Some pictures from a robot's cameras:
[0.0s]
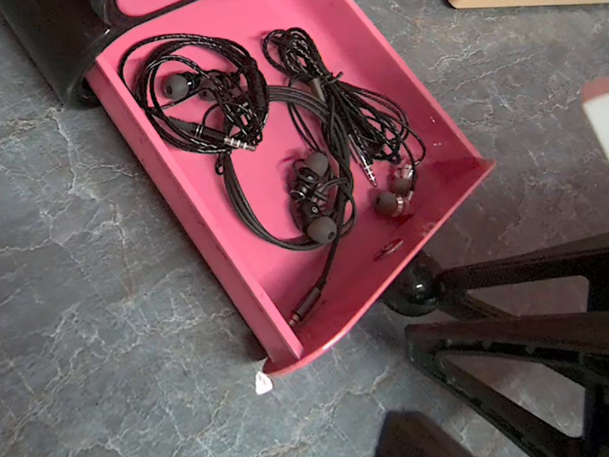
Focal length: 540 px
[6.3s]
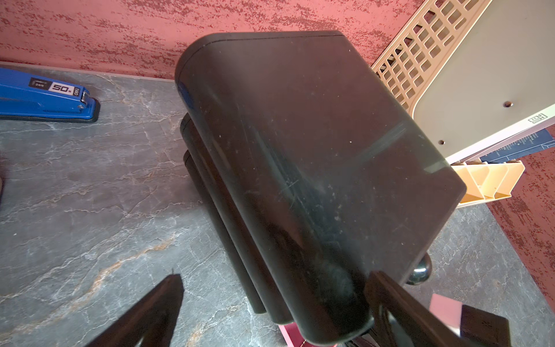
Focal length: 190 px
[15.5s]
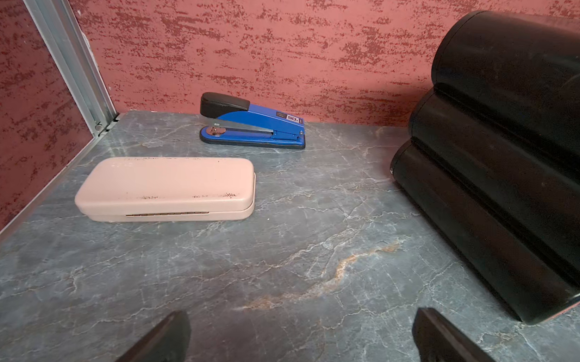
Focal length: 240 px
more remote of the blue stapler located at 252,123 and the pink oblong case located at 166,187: blue stapler
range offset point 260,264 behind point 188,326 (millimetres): 126
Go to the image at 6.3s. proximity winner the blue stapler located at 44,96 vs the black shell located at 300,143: black shell
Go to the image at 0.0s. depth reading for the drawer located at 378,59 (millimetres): 337
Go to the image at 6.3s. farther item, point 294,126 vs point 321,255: point 294,126
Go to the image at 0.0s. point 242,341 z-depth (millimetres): 257
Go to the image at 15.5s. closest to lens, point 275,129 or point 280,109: point 275,129
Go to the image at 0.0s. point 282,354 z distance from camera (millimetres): 233
